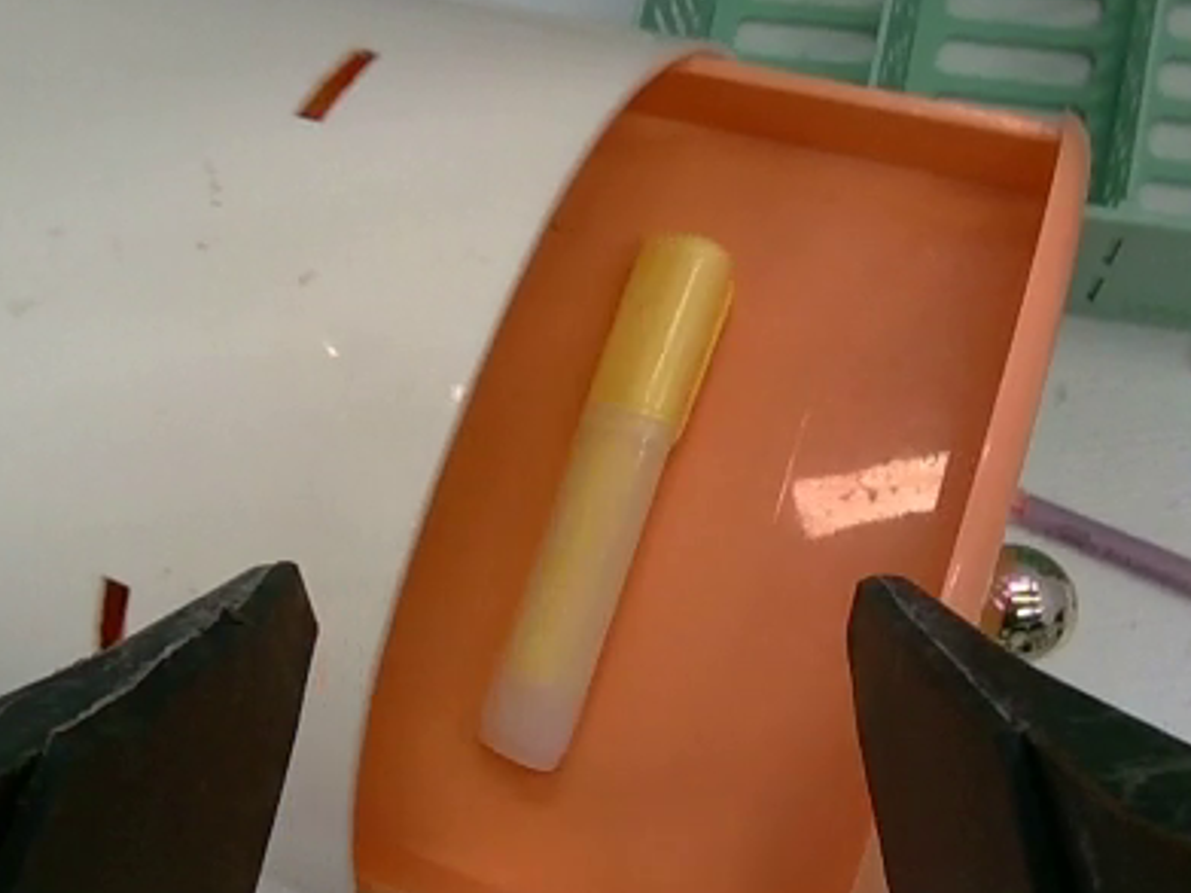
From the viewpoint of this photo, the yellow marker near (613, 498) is 25cm away.
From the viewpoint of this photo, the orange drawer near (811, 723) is 24cm away.
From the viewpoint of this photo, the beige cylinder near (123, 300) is 22cm away.
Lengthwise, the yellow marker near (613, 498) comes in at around 12cm.
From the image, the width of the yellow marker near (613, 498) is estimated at 2cm.
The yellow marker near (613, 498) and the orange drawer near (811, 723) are 6cm apart.
